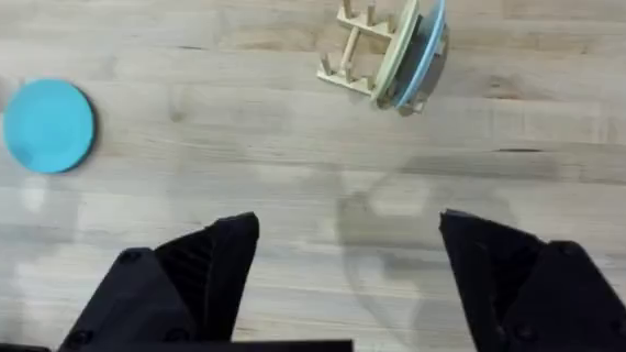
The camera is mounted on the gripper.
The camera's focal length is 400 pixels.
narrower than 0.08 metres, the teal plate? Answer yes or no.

No.

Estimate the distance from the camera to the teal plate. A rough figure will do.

0.49 metres.

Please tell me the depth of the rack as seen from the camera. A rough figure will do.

0.47 metres.

